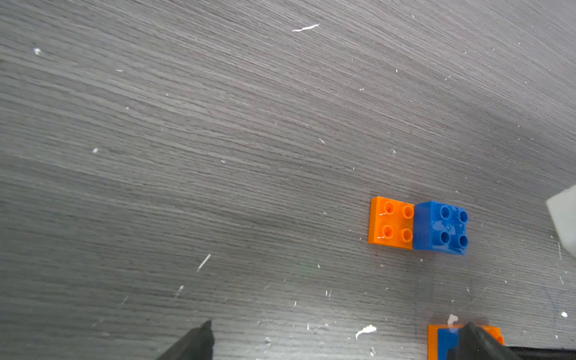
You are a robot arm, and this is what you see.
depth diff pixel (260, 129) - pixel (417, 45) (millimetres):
-53
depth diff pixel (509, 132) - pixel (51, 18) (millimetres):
71
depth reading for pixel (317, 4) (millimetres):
223
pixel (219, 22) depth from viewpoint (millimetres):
199
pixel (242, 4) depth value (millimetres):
207
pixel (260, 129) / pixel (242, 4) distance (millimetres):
90
